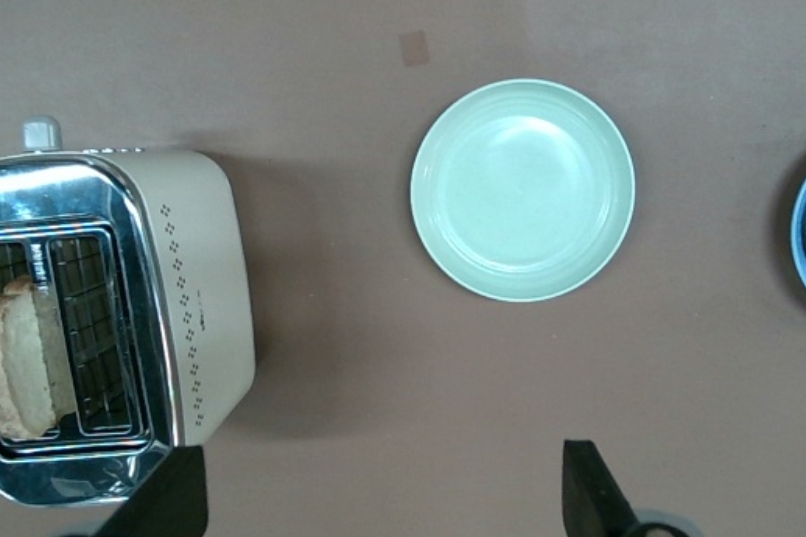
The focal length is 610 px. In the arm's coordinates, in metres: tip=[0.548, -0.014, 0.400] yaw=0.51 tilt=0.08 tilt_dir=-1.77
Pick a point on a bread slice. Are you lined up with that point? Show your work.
Bread slice: pixel (19, 354)
Where the gripper would land: (439, 230)
Gap right in the image ≈ -0.260 m
Gap up in the image ≈ -0.045 m
Image right, in the arm's axes = (cos(yaw), sin(yaw)) = (cos(0.51), sin(0.51)) = (0.873, 0.488)
Image up, in the arm's axes = (-sin(yaw), cos(yaw)) = (-0.488, 0.873)
Move = gap right × image right + gap up × image up = -0.260 × (0.873, 0.488) + (-0.045) × (-0.488, 0.873) = (-0.205, -0.166) m
Goal = tip + move = (0.548, -0.014) + (-0.205, -0.166) = (0.343, -0.180) m
Length of the move = √((-0.205)² + (-0.166)²) = 0.264 m
Lined up (within 0.02 m)? 0.264 ≥ 0.02, so no
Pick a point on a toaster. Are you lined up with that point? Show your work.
Toaster: pixel (126, 232)
Where the gripper would land: (439, 230)
Gap right in the image ≈ -0.197 m
Gap up in the image ≈ 0.028 m
Image right, in the arm's axes = (cos(yaw), sin(yaw)) = (cos(0.51), sin(0.51)) = (0.873, 0.488)
Image up, in the arm's axes = (-sin(yaw), cos(yaw)) = (-0.488, 0.873)
Move = gap right × image right + gap up × image up = -0.197 × (0.873, 0.488) + 0.028 × (-0.488, 0.873) = (-0.186, -0.072) m
Goal = tip + move = (0.548, -0.014) + (-0.186, -0.072) = (0.362, -0.086) m
Length of the move = √((-0.186)² + (-0.072)²) = 0.199 m
Lined up (within 0.02 m)? 0.199 ≥ 0.02, so no
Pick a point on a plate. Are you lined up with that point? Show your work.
Plate: pixel (523, 181)
Where the gripper would land: (439, 230)
Gap right in the image ≈ 0.078 m
Gap up in the image ≈ 0.043 m
Image right, in the arm's axes = (cos(yaw), sin(yaw)) = (cos(0.51), sin(0.51)) = (0.873, 0.488)
Image up, in the arm's axes = (-sin(yaw), cos(yaw)) = (-0.488, 0.873)
Move = gap right × image right + gap up × image up = 0.078 × (0.873, 0.488) + 0.043 × (-0.488, 0.873) = (0.047, 0.076) m
Goal = tip + move = (0.548, -0.014) + (0.047, 0.076) = (0.595, 0.062) m
Length of the move = √(0.047² + 0.076²) = 0.089 m
Lined up (within 0.02 m)? 0.089 ≥ 0.02, so no
